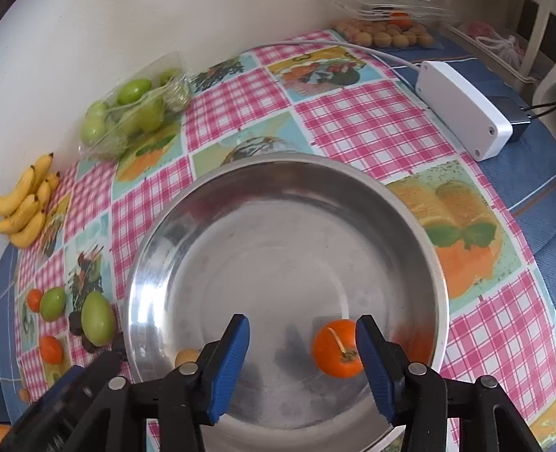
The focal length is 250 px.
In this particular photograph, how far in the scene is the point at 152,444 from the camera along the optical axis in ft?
0.492

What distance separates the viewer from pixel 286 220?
203 millimetres

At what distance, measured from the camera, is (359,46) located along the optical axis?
0.876 ft

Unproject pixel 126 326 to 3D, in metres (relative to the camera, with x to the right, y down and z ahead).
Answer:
(-0.126, 0.077, 0.167)

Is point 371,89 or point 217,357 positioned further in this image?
point 371,89

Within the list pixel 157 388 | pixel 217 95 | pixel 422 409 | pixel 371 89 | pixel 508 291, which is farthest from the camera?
pixel 217 95

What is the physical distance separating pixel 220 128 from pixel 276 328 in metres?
0.216

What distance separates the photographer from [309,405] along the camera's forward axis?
14.4 cm

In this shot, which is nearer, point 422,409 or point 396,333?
point 422,409

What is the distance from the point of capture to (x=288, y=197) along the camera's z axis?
0.206 meters

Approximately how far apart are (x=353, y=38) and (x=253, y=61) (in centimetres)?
15.2

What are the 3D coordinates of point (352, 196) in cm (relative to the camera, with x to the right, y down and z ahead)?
(5.3, -2.2, 17.6)

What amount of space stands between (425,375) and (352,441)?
99 mm

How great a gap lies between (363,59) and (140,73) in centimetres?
34.0

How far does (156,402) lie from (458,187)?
0.248m

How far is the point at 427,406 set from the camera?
0.047 m

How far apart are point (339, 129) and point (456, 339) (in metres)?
0.210

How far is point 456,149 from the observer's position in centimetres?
19.4

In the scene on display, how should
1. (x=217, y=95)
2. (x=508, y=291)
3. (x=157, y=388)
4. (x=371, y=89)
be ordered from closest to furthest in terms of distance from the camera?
(x=157, y=388) < (x=508, y=291) < (x=371, y=89) < (x=217, y=95)

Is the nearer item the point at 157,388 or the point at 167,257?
the point at 157,388

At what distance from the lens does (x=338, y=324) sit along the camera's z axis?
139 mm

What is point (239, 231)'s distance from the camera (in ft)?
0.690

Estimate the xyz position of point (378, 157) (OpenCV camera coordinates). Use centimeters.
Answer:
(8.8, -6.3, 20.9)
